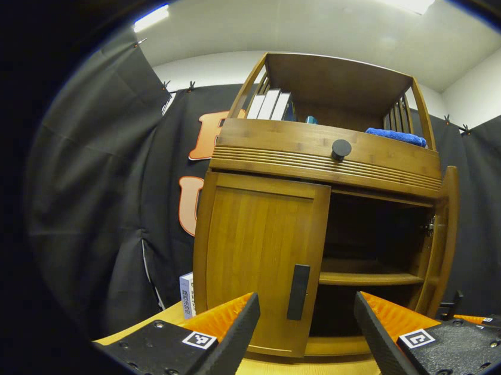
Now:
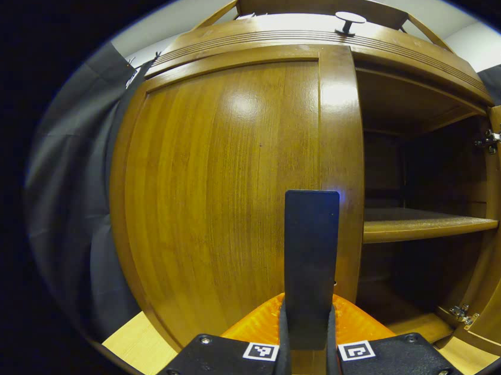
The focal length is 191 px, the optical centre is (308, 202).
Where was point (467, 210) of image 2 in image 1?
[409, 269]
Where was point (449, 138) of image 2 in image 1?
[407, 216]
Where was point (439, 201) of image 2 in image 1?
[394, 258]
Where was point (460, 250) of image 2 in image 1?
[401, 292]
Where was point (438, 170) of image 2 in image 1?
[397, 237]
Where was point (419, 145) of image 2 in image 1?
[390, 216]
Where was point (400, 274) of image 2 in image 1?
hidden
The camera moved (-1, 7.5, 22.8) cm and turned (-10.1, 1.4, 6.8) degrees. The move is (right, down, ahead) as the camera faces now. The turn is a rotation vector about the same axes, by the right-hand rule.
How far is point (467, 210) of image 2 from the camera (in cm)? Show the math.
Match in image 1: (409, 269)
Lens distortion: too large to triangulate
Depth by eye ≈ 26.2 cm
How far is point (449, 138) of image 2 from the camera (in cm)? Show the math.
Match in image 1: (407, 216)
Lens distortion: too large to triangulate
Depth by eye ≈ 29.5 cm
